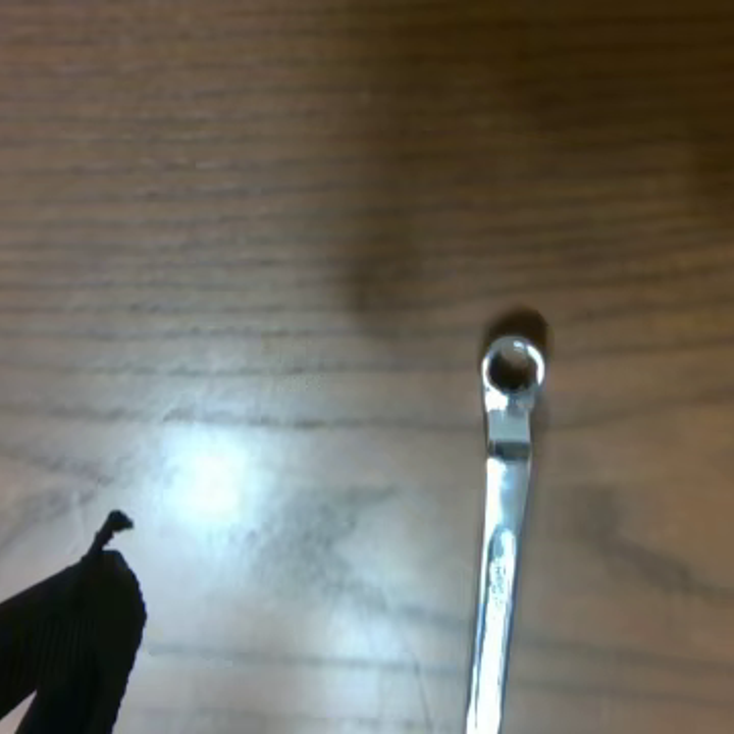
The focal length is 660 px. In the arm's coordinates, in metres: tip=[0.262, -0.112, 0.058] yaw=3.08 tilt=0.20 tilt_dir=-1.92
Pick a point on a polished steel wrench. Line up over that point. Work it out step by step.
Polished steel wrench: pixel (512, 368)
Spot straight below the gripper: (435, 434)
Offset right in the picture ~ 0.019 m
Offset up in the picture ~ 0.017 m
Picture right, in the arm's axes = (cos(yaw), sin(yaw)) = (cos(3.08), sin(3.08)) = (-0.998, 0.062)
Picture up, in the arm's axes = (-sin(yaw), cos(yaw)) = (-0.062, -0.998)
Move = offset right * picture right + offset up * picture up = 0.019 * (-0.998, 0.062) + 0.017 * (-0.062, -0.998) = (-0.020, -0.016) m
Goal = tip + move = (0.262, -0.112) + (-0.020, -0.016) = (0.242, -0.128) m
Distance to move = sqrt((-0.020)**2 + (-0.016)**2) = 0.026 m
Already lined up (within 0.02 m)? 0.026 >= 0.02, so no
